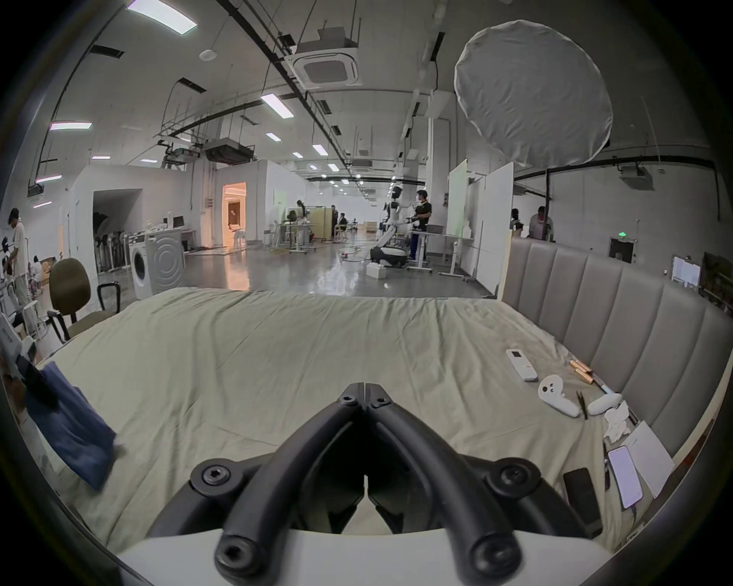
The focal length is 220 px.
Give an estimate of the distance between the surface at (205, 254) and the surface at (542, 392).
720.4cm
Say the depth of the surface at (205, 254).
519.2cm
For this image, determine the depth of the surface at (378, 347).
60.9cm
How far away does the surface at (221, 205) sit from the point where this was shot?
608.5cm
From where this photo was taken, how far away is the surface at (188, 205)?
537.7cm
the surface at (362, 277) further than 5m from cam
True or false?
False
